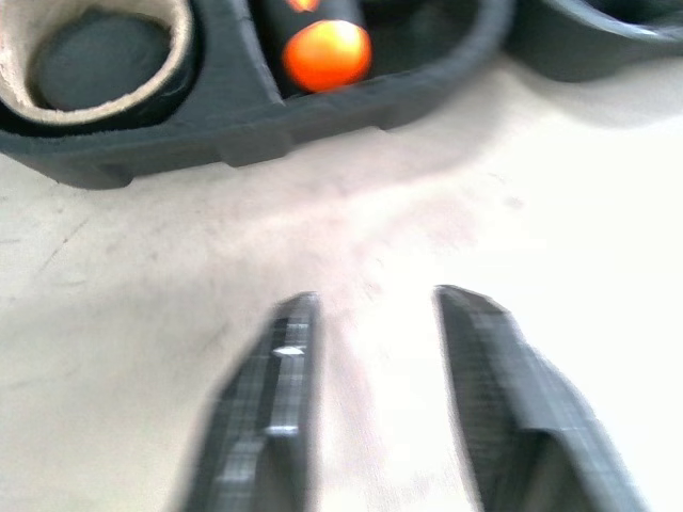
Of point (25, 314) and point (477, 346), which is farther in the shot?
point (25, 314)

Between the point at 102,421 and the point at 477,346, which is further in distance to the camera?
the point at 102,421

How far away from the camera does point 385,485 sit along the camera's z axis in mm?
103

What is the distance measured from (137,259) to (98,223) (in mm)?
17

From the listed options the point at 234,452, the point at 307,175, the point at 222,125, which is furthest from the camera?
the point at 307,175

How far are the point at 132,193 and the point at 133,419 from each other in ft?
0.215

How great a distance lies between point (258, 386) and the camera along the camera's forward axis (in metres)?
0.068

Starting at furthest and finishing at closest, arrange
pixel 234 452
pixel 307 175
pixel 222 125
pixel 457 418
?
1. pixel 307 175
2. pixel 222 125
3. pixel 457 418
4. pixel 234 452

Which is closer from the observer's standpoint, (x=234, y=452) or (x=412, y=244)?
(x=234, y=452)

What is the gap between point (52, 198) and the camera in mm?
128

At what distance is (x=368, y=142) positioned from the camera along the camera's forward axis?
0.445 feet

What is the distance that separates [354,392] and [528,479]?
0.181 ft

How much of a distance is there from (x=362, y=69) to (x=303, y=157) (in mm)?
31

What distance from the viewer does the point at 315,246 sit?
126mm

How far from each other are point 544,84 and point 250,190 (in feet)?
0.349

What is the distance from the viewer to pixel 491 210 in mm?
132

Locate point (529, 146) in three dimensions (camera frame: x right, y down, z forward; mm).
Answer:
(63, -35, 138)

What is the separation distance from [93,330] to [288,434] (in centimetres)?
8.3

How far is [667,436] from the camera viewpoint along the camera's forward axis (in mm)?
109

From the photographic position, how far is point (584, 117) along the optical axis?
14.2cm

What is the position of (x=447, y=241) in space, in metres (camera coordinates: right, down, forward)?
(0.034, -0.004, 0.128)

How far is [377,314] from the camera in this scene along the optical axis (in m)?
0.120

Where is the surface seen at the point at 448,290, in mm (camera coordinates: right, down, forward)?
(26, 8, 100)
